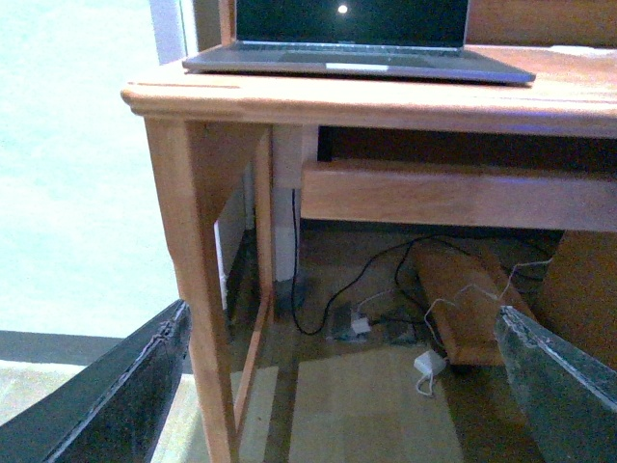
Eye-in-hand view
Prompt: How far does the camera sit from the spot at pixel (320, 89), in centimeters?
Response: Somewhere near 29.8 cm.

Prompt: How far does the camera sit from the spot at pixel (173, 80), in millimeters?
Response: I'd say 303 mm.

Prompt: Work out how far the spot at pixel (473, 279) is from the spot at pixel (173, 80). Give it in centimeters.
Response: 107.6 cm or so.

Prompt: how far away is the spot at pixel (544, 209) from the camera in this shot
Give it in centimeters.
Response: The camera is 32.0 cm from the spot at pixel (544, 209).

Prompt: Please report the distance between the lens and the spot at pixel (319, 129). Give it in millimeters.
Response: 311 mm or so.

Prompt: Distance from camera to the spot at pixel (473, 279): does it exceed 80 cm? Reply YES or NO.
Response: YES.

